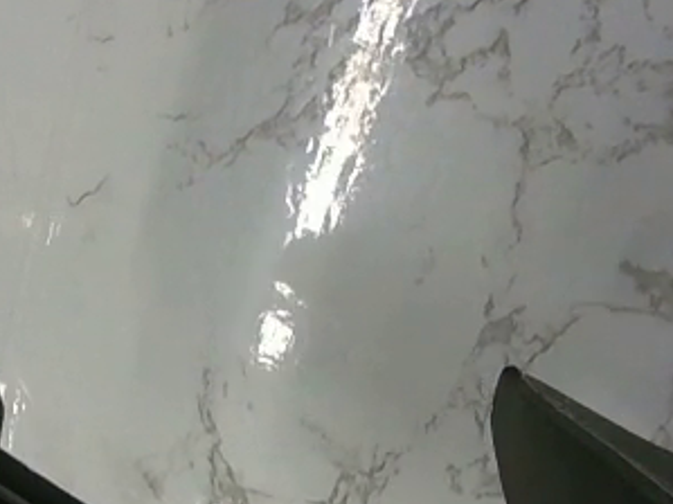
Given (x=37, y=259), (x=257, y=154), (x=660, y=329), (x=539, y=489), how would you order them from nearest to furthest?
(x=539, y=489), (x=660, y=329), (x=257, y=154), (x=37, y=259)

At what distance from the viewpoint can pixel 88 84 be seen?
19.9 centimetres

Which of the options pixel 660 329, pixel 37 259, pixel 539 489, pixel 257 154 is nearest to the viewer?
pixel 539 489

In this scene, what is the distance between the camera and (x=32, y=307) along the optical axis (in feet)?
0.715

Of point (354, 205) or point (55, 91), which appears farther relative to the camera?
point (55, 91)

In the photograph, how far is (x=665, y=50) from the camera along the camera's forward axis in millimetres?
155

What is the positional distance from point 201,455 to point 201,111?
0.081 metres

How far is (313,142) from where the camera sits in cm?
18.2

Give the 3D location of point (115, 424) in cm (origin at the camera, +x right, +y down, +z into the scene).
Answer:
(-5.5, 4.3, 21.5)

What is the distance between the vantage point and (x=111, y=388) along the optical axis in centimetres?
21.3

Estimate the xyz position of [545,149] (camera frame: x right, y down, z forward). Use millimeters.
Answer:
(38, -19, 165)

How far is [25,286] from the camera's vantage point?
0.712ft

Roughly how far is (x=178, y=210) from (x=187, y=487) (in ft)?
0.222

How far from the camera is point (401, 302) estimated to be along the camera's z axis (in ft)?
0.593

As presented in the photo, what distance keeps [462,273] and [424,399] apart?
0.028 m

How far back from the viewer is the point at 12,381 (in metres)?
0.225

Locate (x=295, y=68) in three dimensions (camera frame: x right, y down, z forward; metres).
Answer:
(-0.009, -0.037, 0.180)

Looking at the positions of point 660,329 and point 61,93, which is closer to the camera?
point 660,329

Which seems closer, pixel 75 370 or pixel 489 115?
pixel 489 115

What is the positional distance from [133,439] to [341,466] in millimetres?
55

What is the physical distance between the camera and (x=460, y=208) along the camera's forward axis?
0.173 metres

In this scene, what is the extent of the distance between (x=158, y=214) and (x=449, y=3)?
79 mm

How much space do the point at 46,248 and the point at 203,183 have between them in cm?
4.9
